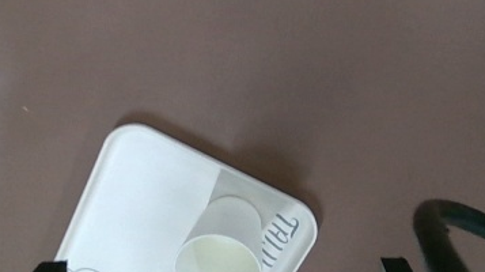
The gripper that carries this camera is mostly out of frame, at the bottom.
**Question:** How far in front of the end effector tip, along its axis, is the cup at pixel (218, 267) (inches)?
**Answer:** 11.3 inches more.

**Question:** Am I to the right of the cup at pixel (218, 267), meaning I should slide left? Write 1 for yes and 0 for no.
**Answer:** 1

